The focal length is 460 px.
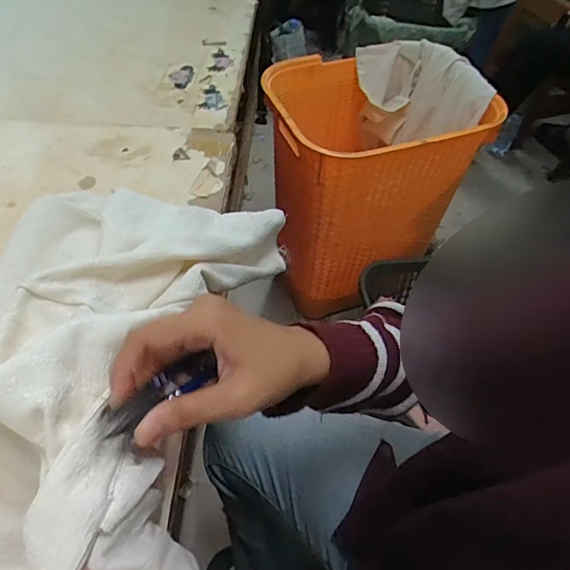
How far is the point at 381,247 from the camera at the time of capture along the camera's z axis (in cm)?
109.8

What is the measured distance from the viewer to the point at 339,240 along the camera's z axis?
1.025m

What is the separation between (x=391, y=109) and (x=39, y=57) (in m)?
0.711

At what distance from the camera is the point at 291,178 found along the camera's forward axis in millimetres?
1009

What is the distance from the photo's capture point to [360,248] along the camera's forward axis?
1075 mm

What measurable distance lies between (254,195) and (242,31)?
0.880 metres

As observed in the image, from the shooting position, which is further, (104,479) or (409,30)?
(409,30)

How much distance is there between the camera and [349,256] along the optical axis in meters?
1.096

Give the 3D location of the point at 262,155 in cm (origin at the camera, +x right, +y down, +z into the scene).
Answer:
(-9.0, -51.2, 180.1)

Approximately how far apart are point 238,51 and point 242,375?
0.606 metres

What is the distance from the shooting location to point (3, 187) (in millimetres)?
494

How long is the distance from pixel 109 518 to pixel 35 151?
462 millimetres

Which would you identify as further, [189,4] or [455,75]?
[455,75]

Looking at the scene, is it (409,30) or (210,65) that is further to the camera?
(409,30)

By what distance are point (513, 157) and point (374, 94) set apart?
2.912 ft

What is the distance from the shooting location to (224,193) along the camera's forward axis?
0.516 metres

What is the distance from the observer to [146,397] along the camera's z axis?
25.3 centimetres

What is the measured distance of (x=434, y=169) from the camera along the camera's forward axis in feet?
3.056

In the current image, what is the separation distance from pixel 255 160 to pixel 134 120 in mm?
1165

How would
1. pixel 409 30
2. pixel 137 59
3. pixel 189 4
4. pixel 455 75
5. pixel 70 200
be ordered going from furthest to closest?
pixel 409 30 → pixel 455 75 → pixel 189 4 → pixel 137 59 → pixel 70 200

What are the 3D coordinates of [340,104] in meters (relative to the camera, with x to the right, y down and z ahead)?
(0.132, -0.425, 1.079)

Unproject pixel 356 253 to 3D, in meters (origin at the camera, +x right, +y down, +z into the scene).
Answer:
(0.172, -0.075, 1.093)

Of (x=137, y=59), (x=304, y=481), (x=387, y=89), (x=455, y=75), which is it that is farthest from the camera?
(x=387, y=89)
